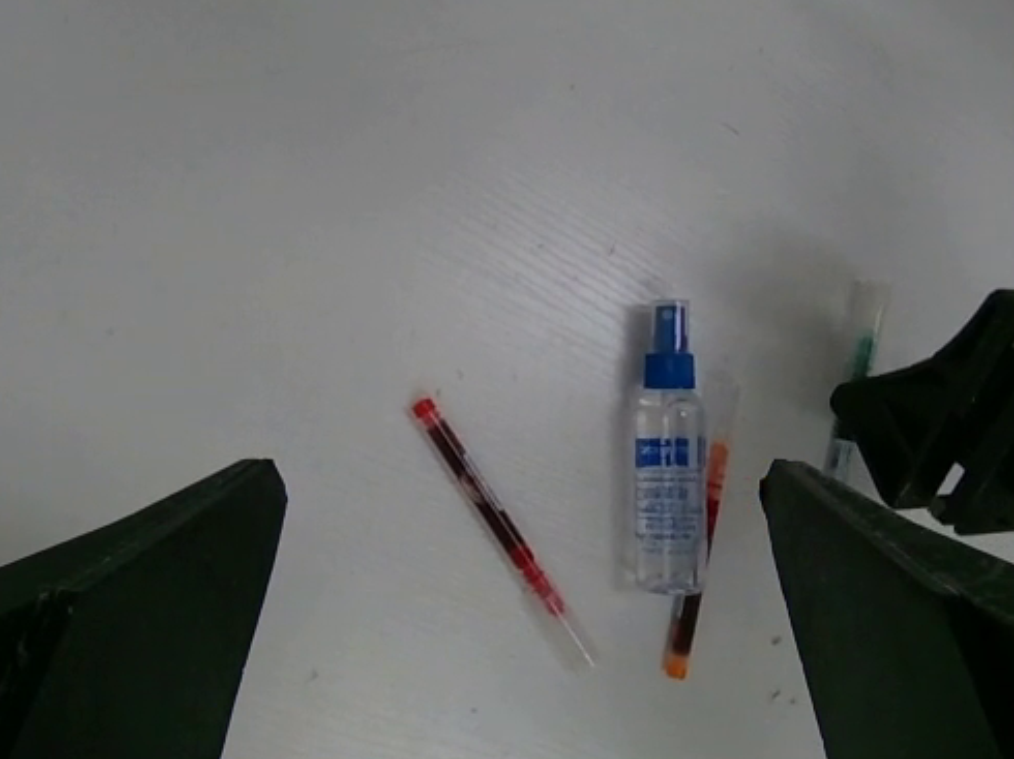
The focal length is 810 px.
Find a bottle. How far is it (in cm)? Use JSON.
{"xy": [669, 530], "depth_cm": 35.8}
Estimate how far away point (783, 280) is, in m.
0.40
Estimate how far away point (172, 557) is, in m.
0.11
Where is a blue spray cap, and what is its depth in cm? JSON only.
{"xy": [669, 365], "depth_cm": 35.8}
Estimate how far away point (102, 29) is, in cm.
30.8
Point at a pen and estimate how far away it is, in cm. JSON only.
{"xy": [427, 412], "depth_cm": 34.2}
